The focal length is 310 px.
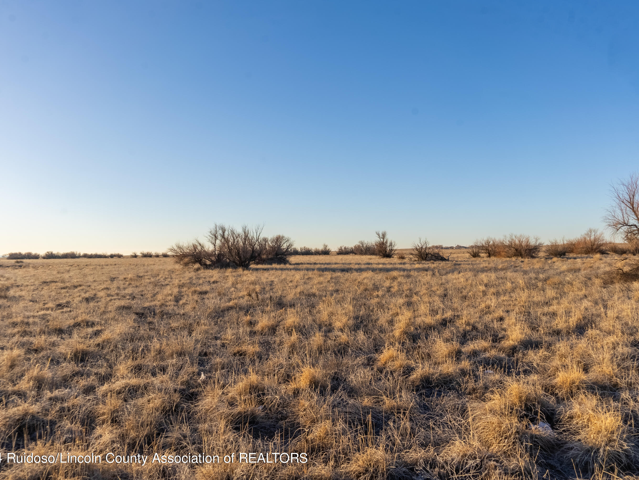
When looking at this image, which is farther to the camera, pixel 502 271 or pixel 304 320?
pixel 502 271

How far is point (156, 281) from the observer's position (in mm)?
15467

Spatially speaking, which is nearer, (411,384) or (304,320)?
(411,384)

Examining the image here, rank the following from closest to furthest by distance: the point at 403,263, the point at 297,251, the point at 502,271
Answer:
the point at 502,271
the point at 403,263
the point at 297,251

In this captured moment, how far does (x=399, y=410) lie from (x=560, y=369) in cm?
250

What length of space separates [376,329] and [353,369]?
2.10 meters

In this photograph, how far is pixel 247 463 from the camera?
2.58 m

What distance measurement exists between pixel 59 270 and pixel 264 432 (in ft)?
96.7

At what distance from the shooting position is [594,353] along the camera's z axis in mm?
4658

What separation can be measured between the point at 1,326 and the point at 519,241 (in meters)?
36.6

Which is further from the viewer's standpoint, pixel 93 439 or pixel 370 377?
pixel 370 377

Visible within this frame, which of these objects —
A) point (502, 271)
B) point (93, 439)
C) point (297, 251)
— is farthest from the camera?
point (297, 251)

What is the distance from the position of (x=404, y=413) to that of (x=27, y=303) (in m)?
12.3

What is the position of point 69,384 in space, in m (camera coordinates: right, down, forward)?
(-3.38, 1.96, 4.18)

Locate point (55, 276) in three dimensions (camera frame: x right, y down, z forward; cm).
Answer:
(-1663, 232, 1950)

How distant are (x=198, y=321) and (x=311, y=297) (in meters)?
4.04

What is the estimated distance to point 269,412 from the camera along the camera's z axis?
3482 millimetres

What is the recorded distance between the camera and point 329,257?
45521mm

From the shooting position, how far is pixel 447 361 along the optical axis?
4.75 metres

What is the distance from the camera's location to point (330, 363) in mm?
4710

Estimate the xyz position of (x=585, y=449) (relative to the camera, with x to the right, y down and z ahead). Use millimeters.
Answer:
(2329, 1835, 2689)

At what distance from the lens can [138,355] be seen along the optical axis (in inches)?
203

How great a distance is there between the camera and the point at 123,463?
2.60 metres
